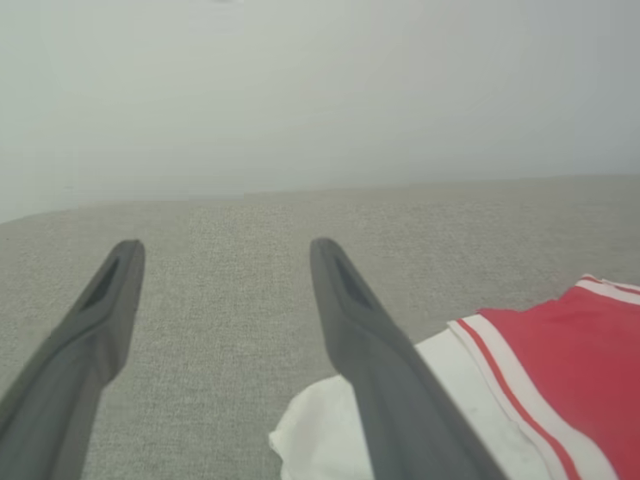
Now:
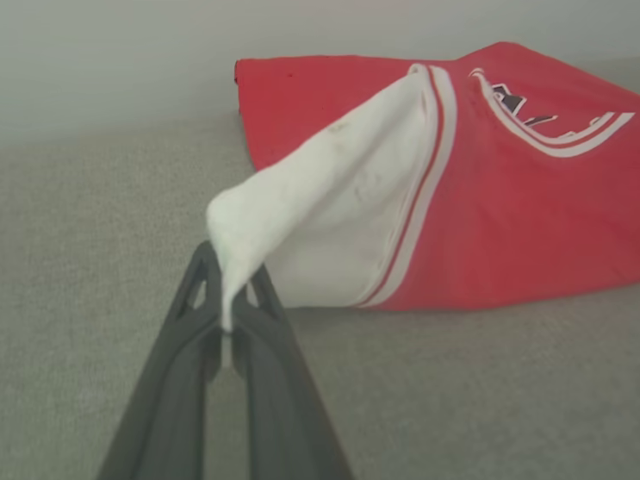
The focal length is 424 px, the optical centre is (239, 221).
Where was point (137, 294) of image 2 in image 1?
[285, 290]
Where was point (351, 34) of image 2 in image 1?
[491, 129]
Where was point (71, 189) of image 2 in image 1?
[243, 221]
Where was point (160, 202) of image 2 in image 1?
[308, 235]
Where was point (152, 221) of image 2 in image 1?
[301, 246]
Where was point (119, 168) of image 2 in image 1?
[278, 212]
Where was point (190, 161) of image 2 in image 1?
[335, 211]
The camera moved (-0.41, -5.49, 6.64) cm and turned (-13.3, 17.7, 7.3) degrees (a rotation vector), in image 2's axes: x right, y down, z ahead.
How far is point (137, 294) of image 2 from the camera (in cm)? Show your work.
In image 1: (285, 290)
Lens distortion: small
Without the rotation = (285, 290) rotated by (13.3, -17.7, -7.3) degrees = (155, 193)
Parallax in y = 193 - 294 = -101 px
Pixels from centre = 193 - 221 = -28 px
Depth = (focal length * move down - pixels from centre * move ahead) / parallax = (424 * (-5.49) - (-28) * 6.64) / (-101) = (-2327.76 - (-185.92)) / (-101) = -2141.84 / (-101) = 21.2 cm
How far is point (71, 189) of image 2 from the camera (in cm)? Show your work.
In image 1: (243, 221)
Lens distortion: small
Without the rotation = (243, 221) rotated by (13.3, -17.7, -7.3) degrees = (99, 126)
Parallax in y = 126 - 189 = -63 px
Pixels from centre = 126 - 221 = -95 px
Depth = (focal length * move down - pixels from centre * move ahead) / parallax = (424 * (-5.49) - (-95) * 6.64) / (-63) = (-2327.76 - (-630.8)) / (-63) = -1696.96 / (-63) = 26.9 cm
